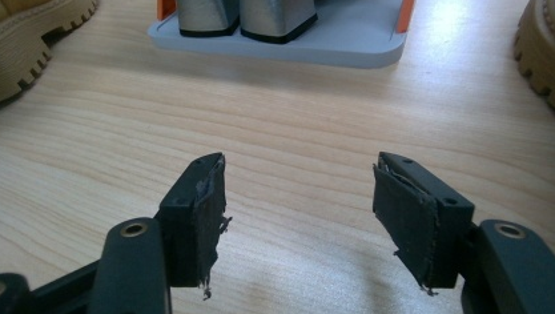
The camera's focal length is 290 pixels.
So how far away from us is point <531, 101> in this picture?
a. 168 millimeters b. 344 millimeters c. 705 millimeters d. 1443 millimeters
a
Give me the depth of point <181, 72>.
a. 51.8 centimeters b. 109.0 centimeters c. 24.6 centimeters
c
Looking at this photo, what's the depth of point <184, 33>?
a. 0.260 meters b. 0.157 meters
a
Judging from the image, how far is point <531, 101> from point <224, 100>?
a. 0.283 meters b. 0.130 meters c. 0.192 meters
c
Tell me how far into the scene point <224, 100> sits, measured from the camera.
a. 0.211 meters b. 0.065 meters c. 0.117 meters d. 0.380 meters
a
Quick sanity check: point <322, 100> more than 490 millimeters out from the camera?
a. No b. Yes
a
